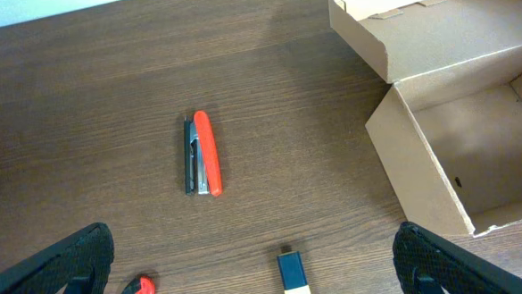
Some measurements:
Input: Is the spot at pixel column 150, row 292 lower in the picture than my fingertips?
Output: Yes.
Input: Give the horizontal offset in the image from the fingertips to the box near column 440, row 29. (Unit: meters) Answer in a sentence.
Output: The horizontal offset in the image from the tool tip to the box near column 440, row 29 is 0.200 m to the right.
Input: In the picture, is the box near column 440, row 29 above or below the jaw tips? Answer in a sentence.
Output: In the picture, the box near column 440, row 29 is above the jaw tips.
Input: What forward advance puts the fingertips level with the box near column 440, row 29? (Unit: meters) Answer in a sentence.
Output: The axial distance from the jaws to the box near column 440, row 29 is 0.260 m.
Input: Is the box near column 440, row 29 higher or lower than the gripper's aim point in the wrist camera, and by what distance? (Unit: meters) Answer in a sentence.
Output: For the arm to point straight at the box near column 440, row 29, its up/down shift in the gripper's own frame is 0.037 m up.
